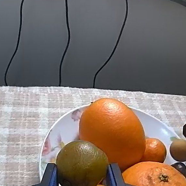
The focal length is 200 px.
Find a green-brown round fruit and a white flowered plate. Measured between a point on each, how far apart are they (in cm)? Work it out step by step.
Green-brown round fruit: pixel (82, 158), depth ≈ 11.2 cm
White flowered plate: pixel (51, 138), depth ≈ 19.5 cm
Difference across the image ≈ 3.1 cm
Depth difference = 19.5 − 11.2 = 8.3 cm
Distance = √(difference across the image² + depth difference²) = √(3.1² + 8.3²) = 8.9 cm
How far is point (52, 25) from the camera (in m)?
0.362
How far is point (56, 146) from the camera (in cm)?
19.5
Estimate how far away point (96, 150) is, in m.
0.119
